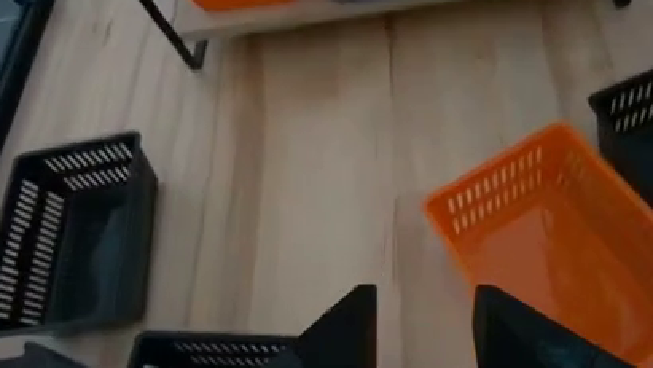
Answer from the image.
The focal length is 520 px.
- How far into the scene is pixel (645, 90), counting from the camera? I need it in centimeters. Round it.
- Roughly 35 centimeters
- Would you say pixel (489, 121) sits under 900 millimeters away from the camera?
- Yes
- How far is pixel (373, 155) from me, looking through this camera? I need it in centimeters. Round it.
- Roughly 43 centimeters
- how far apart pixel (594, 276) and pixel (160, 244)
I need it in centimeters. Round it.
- Roughly 34 centimeters
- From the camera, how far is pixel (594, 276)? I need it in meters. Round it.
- Roughly 0.33 meters
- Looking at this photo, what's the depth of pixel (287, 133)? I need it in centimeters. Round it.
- Roughly 46 centimeters
